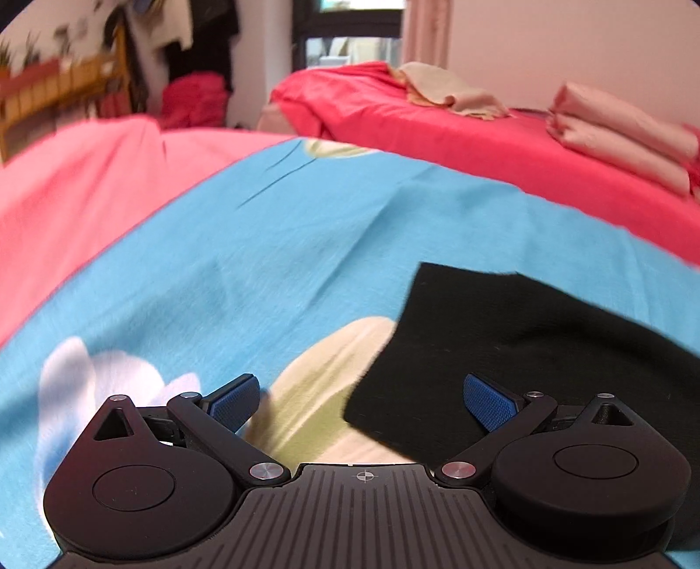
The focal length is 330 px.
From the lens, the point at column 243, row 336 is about 18.3 cm away.
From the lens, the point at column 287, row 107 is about 82.5 cm away.
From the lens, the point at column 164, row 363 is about 16.0 cm away.
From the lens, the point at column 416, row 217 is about 27.2 cm away.
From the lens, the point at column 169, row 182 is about 32.2 cm away.
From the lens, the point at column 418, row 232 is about 26.1 cm away.
